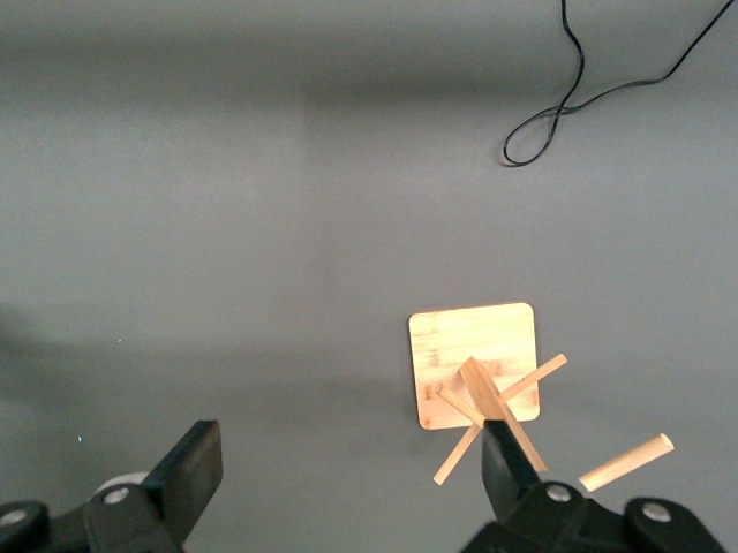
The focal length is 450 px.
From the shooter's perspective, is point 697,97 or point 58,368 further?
point 58,368

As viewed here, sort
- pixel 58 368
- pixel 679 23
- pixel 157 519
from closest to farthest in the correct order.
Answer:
pixel 157 519
pixel 679 23
pixel 58 368

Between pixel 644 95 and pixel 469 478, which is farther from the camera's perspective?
pixel 469 478

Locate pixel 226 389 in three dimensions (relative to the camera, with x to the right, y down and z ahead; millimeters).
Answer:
(-202, 155, 617)

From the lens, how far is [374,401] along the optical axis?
0.61 metres

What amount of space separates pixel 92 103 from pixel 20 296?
0.934 ft

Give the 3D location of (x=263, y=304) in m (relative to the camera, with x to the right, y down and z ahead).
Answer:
(-0.146, 0.036, 0.601)

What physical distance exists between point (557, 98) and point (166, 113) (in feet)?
1.64

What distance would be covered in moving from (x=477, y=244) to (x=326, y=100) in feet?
0.88

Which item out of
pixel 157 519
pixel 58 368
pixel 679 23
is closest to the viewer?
pixel 157 519

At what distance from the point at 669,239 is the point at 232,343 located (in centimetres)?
59.3

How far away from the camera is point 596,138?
1.836 ft

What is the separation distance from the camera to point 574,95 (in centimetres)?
55.4

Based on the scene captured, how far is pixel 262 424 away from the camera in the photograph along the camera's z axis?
2.040 ft

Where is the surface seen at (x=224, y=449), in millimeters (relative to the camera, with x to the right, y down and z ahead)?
(-209, 243, 629)

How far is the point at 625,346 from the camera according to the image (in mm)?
590

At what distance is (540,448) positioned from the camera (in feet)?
2.01

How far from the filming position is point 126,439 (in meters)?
0.63

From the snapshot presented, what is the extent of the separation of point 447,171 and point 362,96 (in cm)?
14.4

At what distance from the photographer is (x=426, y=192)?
575mm

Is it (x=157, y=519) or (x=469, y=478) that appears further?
(x=469, y=478)

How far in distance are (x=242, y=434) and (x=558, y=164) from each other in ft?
1.84

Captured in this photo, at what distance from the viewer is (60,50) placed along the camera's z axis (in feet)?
1.87
